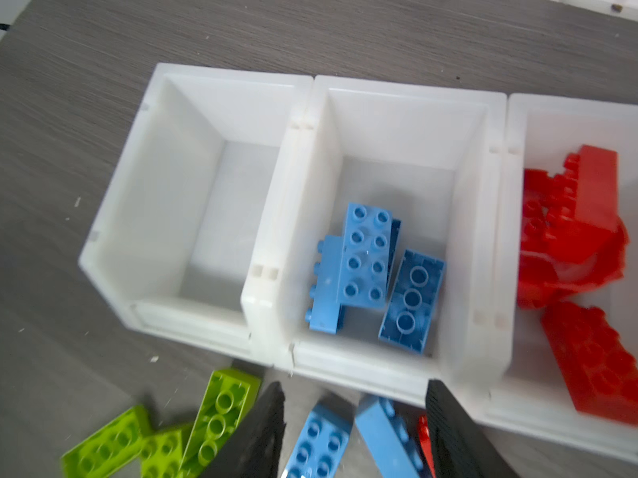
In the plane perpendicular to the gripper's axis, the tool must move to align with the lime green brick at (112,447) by 188 mm left and 139 mm down.
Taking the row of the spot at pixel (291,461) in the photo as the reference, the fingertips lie above it.
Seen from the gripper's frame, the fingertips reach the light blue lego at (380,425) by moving 16 mm right, 87 mm down and 40 mm forward.
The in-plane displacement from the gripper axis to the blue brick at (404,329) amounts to 34 mm right and 48 mm down.
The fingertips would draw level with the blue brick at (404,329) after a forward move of 78 mm.
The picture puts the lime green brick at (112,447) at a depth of 206 mm.
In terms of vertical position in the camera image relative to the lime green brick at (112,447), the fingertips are further up.
